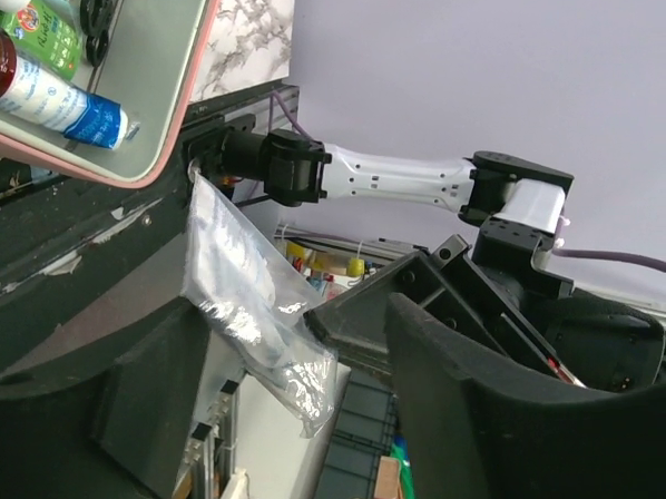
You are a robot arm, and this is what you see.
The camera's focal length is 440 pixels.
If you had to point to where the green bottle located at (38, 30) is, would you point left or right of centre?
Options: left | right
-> left
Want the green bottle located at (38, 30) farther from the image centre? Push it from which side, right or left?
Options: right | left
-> right
